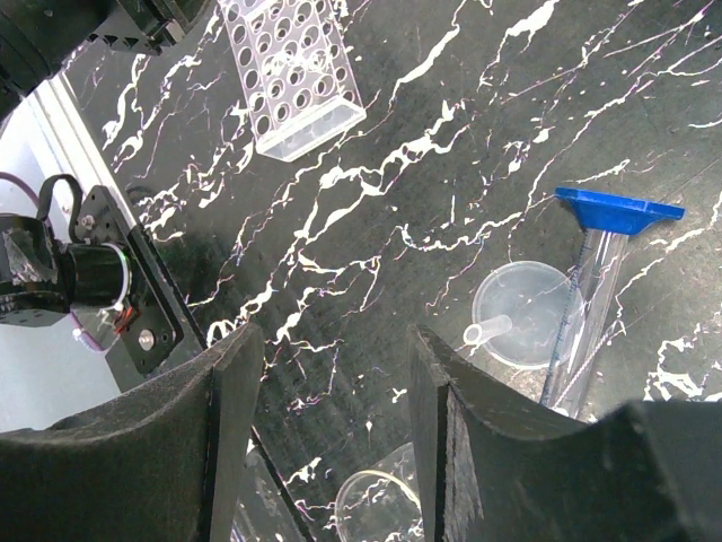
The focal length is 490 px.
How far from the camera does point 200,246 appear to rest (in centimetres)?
43.0

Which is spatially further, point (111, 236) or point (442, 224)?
point (111, 236)

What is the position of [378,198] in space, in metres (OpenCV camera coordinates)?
(0.012, -0.050, 0.339)

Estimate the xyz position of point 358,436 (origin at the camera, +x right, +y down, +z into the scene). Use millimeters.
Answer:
(-2, 118, 346)

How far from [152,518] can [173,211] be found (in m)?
0.418

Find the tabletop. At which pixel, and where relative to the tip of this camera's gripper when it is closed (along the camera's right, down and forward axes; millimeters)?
[419, 147], offset (47, -100, 174)

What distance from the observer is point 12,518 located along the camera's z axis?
44 mm

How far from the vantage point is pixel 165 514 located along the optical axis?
0.071 metres

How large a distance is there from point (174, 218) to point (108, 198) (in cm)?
10.2

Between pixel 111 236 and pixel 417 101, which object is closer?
pixel 417 101

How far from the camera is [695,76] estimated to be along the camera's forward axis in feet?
0.808

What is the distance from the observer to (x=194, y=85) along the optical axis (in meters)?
0.435

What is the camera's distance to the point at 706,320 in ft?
0.798

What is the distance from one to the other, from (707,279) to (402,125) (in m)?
0.197

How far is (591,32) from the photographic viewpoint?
0.271 meters

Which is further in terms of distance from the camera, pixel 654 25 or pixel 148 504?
pixel 654 25

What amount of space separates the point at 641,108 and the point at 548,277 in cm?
10.0

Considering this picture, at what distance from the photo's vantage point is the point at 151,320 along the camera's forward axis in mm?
456
